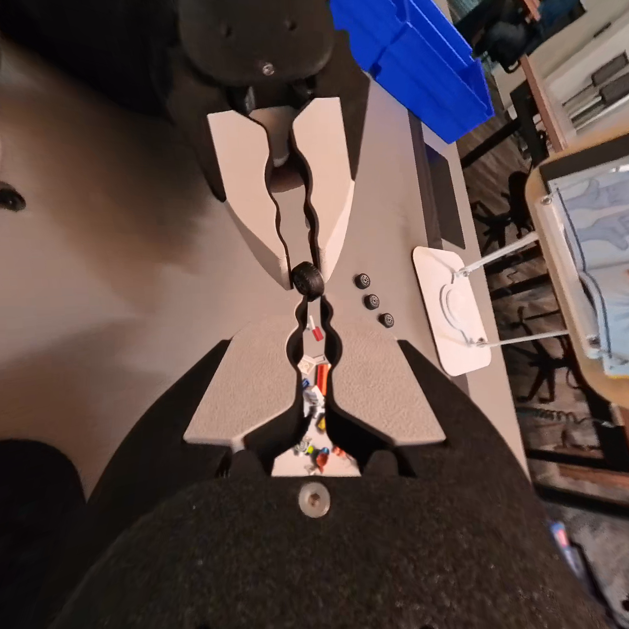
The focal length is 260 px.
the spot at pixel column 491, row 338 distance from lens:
20.8 inches
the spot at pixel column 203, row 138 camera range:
5.0 inches
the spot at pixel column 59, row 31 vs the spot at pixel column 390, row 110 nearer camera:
the spot at pixel column 59, row 31
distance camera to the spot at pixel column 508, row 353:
81.5 inches
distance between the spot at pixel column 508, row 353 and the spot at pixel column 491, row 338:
76.7 inches
